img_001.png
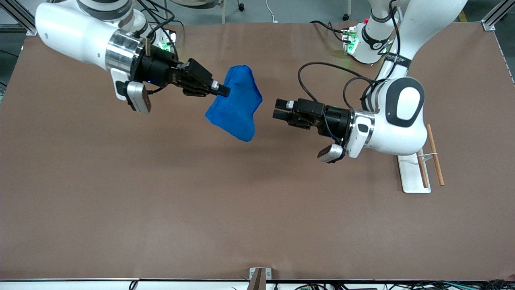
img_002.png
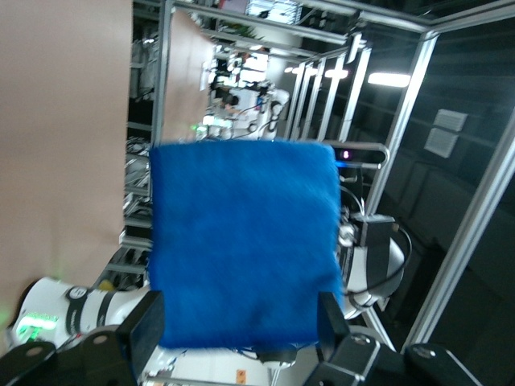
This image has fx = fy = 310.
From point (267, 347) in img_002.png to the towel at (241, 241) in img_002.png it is 2.3 inches.
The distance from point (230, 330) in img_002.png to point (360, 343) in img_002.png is 3.0 inches.
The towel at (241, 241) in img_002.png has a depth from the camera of 6.6 inches.
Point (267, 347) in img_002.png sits 6.5 inches from the camera.
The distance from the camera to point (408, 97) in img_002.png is 49.6 inches.
